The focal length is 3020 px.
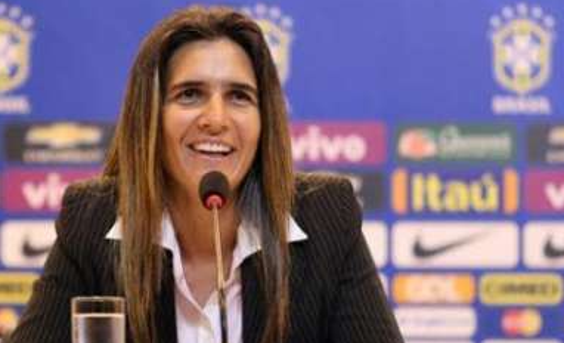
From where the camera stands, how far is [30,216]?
30.5ft

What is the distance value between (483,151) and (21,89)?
1.43 meters

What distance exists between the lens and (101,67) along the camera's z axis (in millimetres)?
9317

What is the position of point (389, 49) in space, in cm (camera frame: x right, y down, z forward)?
(33, -37, 930)

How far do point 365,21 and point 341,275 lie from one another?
12.9ft

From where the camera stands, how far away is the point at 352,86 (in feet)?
30.5

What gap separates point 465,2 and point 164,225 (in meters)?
3.99

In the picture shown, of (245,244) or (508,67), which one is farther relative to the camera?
(508,67)

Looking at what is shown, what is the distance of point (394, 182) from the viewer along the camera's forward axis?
9.27 meters

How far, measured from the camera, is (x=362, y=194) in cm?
928

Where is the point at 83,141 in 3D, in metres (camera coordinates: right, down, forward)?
(-0.61, -0.09, 9.31)

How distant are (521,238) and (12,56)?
1.66 meters

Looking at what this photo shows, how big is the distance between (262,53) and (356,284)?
448 millimetres

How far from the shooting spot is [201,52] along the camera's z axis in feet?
17.8

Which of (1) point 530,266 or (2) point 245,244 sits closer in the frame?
(2) point 245,244

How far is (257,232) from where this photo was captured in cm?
541

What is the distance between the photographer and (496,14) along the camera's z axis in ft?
30.5

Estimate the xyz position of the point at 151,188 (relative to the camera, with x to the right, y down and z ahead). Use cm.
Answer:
(-23, 3, 537)

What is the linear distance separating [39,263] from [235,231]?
3.90 metres

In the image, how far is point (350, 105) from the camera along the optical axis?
9.28 metres

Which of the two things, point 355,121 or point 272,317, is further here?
point 355,121
